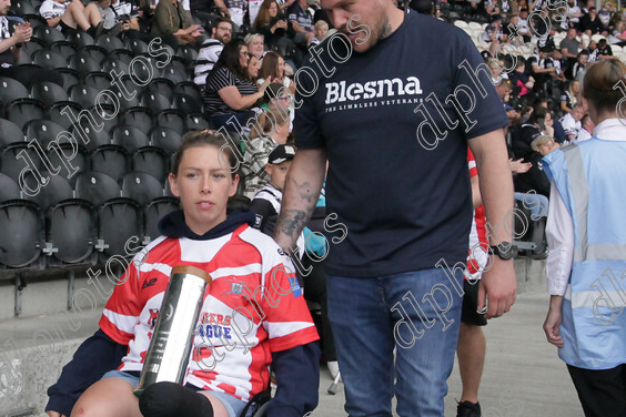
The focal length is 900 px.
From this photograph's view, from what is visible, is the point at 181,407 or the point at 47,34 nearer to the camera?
the point at 181,407

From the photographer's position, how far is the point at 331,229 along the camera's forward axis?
2627 mm

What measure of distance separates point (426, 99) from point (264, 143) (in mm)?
4028

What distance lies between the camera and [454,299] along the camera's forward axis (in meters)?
2.43

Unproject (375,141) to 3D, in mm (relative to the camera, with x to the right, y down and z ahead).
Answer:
(170, -183, 2457)

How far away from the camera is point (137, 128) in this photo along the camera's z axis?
7429 millimetres

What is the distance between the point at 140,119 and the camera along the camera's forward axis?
7787 millimetres

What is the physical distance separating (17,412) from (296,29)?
8649 millimetres

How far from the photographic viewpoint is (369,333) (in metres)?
2.51

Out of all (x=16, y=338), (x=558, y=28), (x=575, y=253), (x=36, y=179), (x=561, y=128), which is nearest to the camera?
(x=575, y=253)

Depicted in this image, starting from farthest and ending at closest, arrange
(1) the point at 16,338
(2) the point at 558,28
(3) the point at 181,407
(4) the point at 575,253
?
1. (2) the point at 558,28
2. (1) the point at 16,338
3. (4) the point at 575,253
4. (3) the point at 181,407

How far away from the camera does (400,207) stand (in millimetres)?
2429

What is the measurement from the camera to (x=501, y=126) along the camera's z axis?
8.02ft

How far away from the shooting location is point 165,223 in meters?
2.64

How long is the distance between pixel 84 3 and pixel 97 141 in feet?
11.6

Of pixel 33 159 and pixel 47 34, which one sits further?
pixel 47 34

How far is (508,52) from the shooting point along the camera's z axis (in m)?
17.6

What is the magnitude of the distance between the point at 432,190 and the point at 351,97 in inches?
13.3

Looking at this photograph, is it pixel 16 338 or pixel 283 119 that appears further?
pixel 283 119

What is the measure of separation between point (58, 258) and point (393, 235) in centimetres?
330

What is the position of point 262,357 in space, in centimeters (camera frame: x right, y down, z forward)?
(-14, 42, 255)

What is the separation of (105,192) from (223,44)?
3.72 meters

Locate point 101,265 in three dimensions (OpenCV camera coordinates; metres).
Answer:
(-1.35, 0.37, 5.71)
